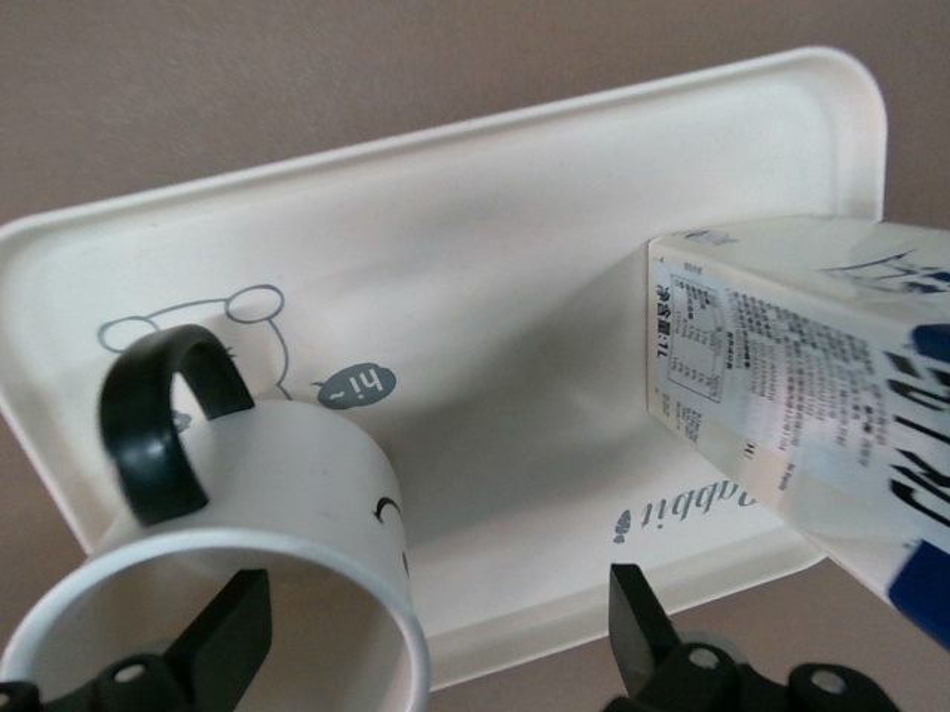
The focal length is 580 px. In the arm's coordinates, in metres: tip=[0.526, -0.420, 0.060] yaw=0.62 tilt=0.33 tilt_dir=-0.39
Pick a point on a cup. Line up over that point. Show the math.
Cup: pixel (236, 518)
Going straight down, the gripper lands at: (423, 466)
Error right in the image ≈ -0.047 m
Error up in the image ≈ 0.040 m (measured parallel to the ground, though from here the point appears below the landing spot)
Image right, in the arm's axes = (cos(yaw), sin(yaw)) = (cos(0.62), sin(0.62)) = (0.814, 0.581)
Image up, in the arm's axes = (-sin(yaw), cos(yaw)) = (-0.581, 0.814)
Move = error right × image right + error up × image up = -0.047 × (0.814, 0.581) + 0.040 × (-0.581, 0.814) = (-0.061, 0.005) m
New position = tip + move = (0.526, -0.420) + (-0.061, 0.005) = (0.465, -0.415) m
Length of the move = √((-0.061)² + 0.005²) = 0.061 m
Already lined up (within 0.02 m)? 0.061 ≥ 0.02, so no
